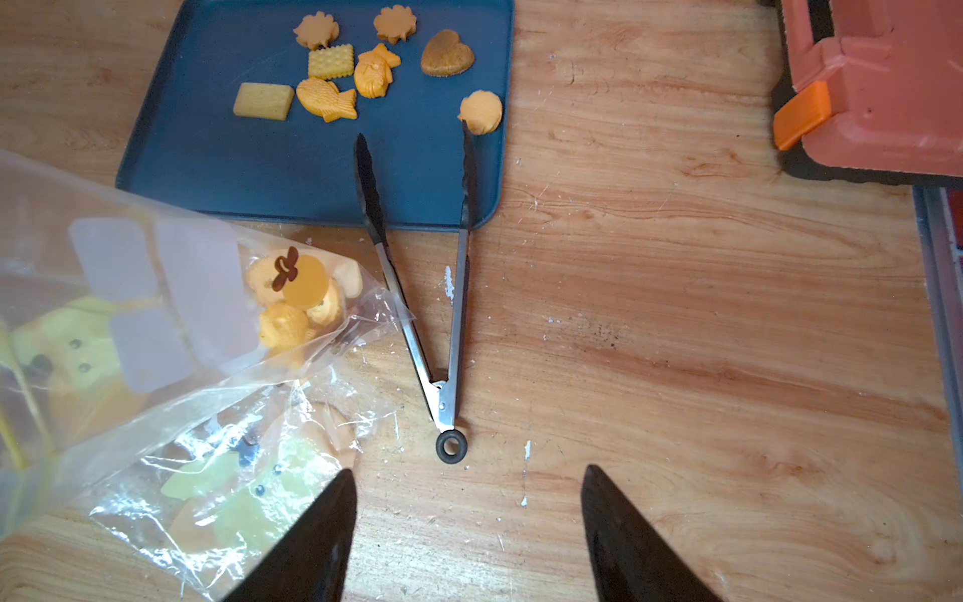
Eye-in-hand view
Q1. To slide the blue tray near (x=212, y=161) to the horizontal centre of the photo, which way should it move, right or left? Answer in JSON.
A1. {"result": "right"}

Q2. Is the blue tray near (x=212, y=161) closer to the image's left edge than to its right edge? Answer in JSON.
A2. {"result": "yes"}

